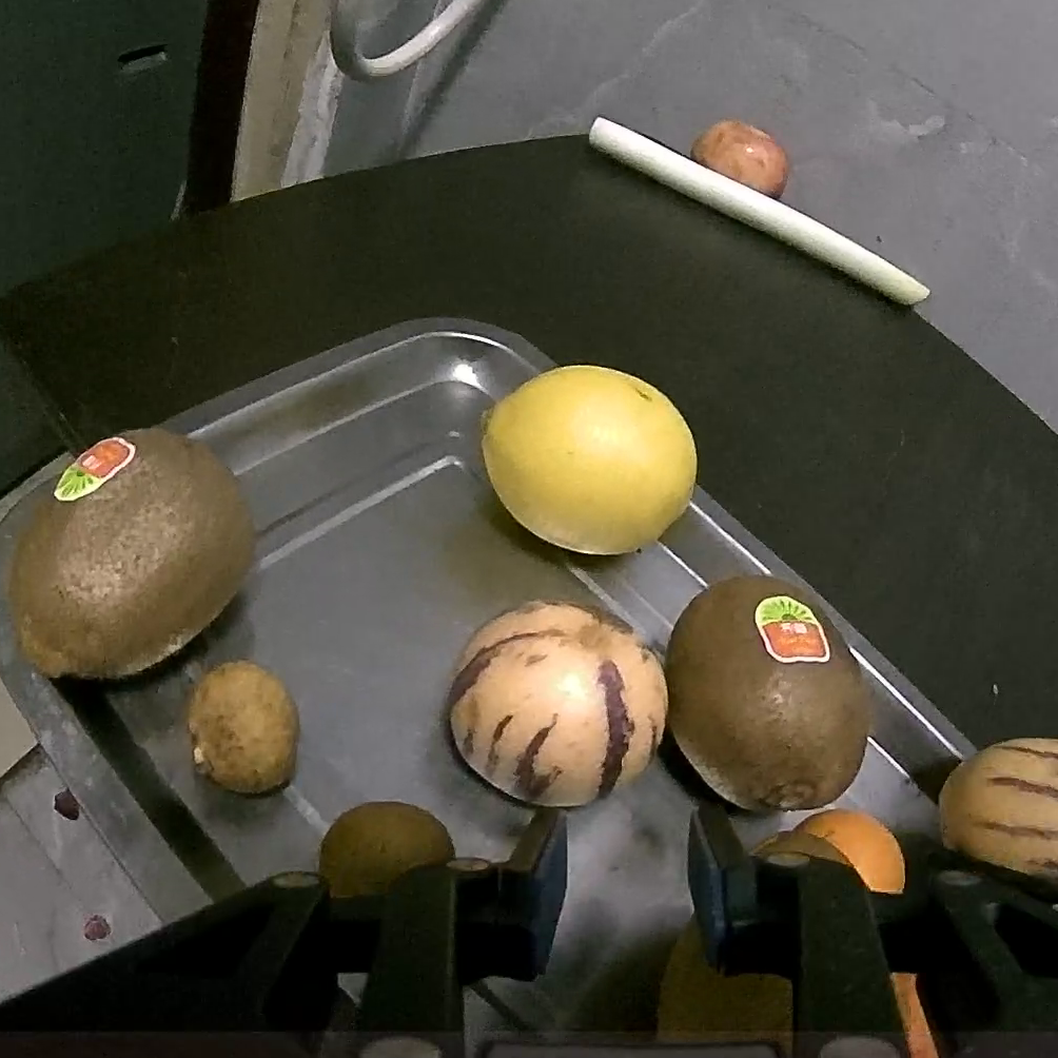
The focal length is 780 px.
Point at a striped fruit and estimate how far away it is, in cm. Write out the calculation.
Location: (555, 702)
Endpoints: (450, 689), (665, 720)
Size in the image = sqrt((665 - 450)^2 + (720 - 689)^2) = 217 px
Real size: about 5.0 cm
Depth = focal length * real size / size in the image = 780 * 5.0 / 217 = 18.0 cm
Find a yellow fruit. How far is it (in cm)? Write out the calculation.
Location: (590, 459)
Endpoints: (545, 373), (638, 547)
Size in the image = sqrt((638 - 545)^2 + (547 - 373)^2) = 197 px
Real size: about 5.7 cm
Depth = focal length * real size / size in the image = 780 * 5.7 / 197 = 22.6 cm
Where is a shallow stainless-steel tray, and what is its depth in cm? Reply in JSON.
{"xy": [391, 550], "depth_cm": 22.2}
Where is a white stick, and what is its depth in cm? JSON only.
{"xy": [608, 136], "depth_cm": 42.7}
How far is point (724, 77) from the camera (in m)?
0.454
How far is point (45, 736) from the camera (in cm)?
13.9
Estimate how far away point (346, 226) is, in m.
0.303
